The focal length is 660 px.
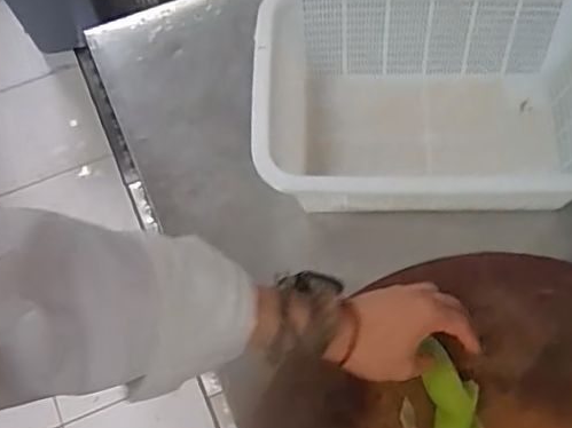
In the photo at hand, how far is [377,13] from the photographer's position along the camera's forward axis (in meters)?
0.759

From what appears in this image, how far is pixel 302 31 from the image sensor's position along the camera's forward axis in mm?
783

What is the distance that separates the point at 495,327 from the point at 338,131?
0.299 m

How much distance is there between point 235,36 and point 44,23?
3.534 feet

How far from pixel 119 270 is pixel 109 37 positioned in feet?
1.924

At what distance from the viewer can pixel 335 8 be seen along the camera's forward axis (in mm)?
761

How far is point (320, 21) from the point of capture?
772mm

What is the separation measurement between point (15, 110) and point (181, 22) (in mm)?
1136

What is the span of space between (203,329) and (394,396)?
0.216 metres

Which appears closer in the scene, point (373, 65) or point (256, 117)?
point (256, 117)

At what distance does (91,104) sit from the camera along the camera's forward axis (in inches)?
70.57

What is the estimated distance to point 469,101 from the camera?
0.768m

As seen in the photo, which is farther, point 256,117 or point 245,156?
point 245,156

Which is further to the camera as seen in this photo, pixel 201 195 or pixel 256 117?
pixel 201 195

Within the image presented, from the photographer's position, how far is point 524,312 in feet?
1.973

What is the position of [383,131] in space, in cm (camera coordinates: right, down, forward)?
(11.3, -9.4, 76.5)

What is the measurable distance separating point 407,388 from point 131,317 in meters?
0.269

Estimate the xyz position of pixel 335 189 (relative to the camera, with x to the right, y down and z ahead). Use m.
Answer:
(0.049, -0.022, 0.637)

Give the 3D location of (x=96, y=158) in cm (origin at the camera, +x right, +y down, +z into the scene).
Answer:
(-48.0, -13.7, 176.0)

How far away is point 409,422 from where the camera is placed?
22.54 inches

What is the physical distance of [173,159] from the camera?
80.0 cm
